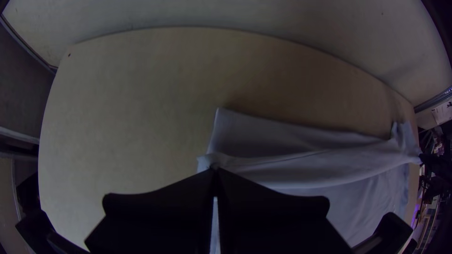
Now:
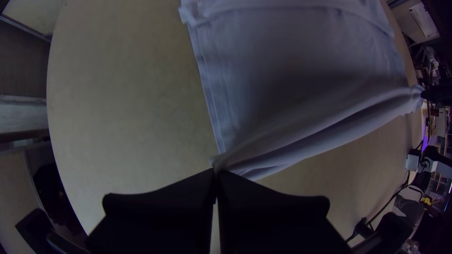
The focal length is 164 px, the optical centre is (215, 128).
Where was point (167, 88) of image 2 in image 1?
out of view
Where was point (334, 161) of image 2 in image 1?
out of view
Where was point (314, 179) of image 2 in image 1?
out of view
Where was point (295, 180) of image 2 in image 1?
out of view
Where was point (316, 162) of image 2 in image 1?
out of view
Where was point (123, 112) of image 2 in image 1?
out of view
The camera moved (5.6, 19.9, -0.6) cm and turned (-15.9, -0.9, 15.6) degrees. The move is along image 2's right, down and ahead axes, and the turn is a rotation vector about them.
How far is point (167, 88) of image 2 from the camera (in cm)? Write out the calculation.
Same point in image 1: out of view, so can't triangulate
Depth by eye ≈ 19.4 cm
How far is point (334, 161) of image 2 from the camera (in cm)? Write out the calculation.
Same point in image 1: out of view, so can't triangulate
Depth by eye ≈ 20.8 cm
